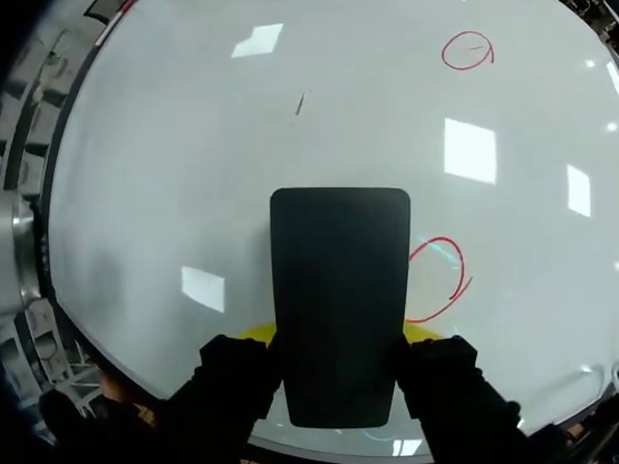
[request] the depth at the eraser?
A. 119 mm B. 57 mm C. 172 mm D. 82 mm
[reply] D
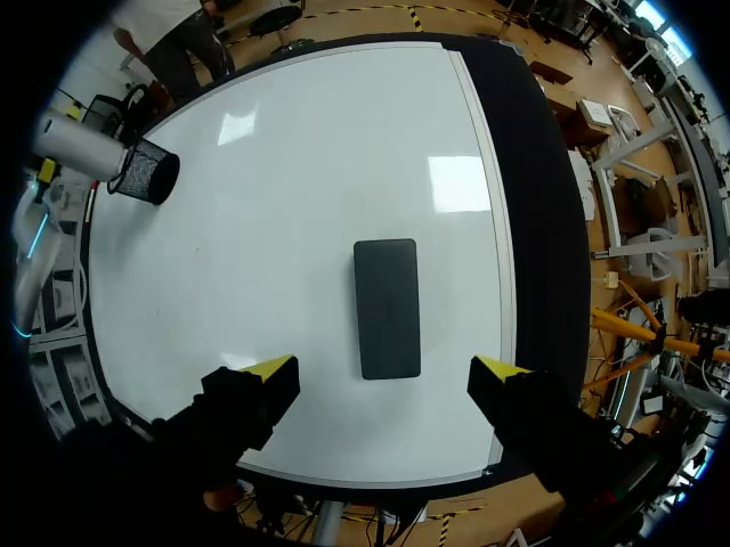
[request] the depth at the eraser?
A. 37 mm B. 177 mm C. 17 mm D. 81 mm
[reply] B
